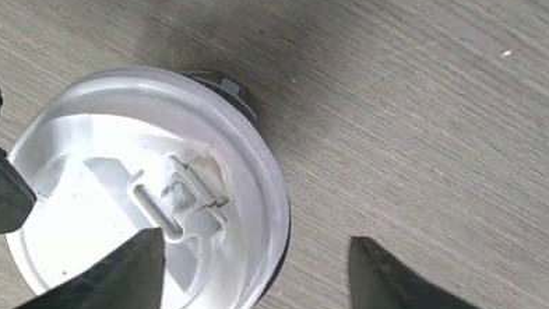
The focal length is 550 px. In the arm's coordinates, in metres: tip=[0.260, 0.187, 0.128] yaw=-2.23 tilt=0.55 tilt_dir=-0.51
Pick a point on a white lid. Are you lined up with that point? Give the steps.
White lid: pixel (138, 148)
Going straight down, the gripper lands at: (258, 227)
Error right in the picture ≈ -0.033 m
Error up in the picture ≈ 0.025 m
Picture right, in the arm's axes = (cos(yaw), sin(yaw)) = (cos(-2.23), sin(-2.23)) = (-0.612, -0.790)
Picture up, in the arm's axes = (-sin(yaw), cos(yaw)) = (0.790, -0.612)
Move = error right * picture right + error up * picture up = -0.033 * (-0.612, -0.790) + 0.025 * (0.790, -0.612) = (0.040, 0.011) m
Goal = tip + move = (0.260, 0.187) + (0.040, 0.011) = (0.300, 0.198) m
Length of the move = sqrt(0.040^2 + 0.011^2) = 0.041 m
Lined up (within 0.02 m)? 0.041 >= 0.02, so no
